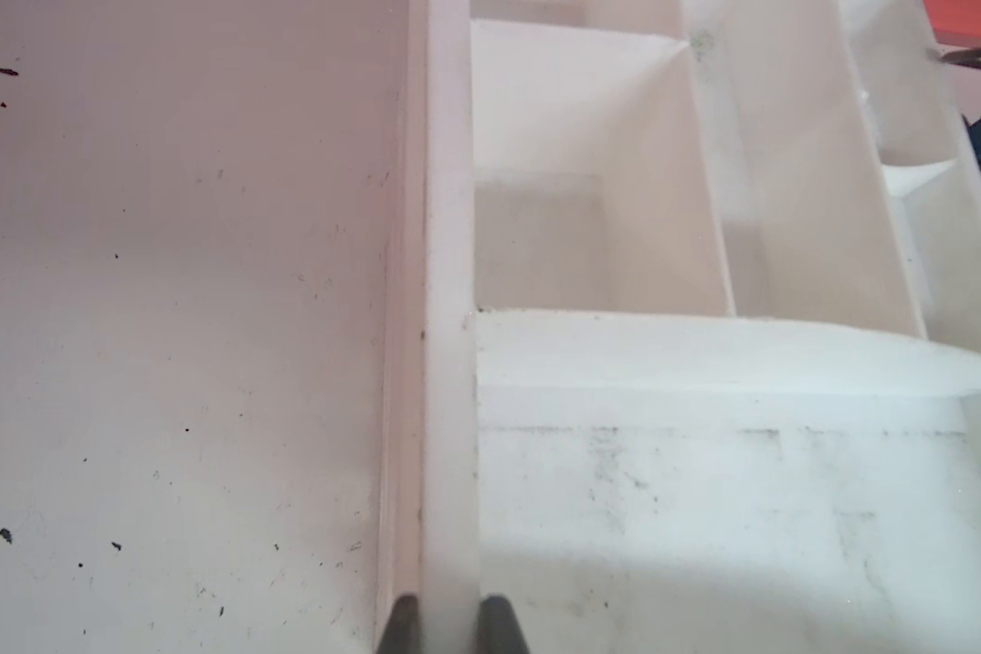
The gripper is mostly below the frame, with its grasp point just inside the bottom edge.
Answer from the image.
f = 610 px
Question: Test item: indicate whether the white organizer at (726, 432) is located left or right of the gripper.
Answer: That's right.

Question: How much approach distance remains between the fingertips and the white organizer at (726, 432)? A rough figure will do.
Answer: About 7 cm.

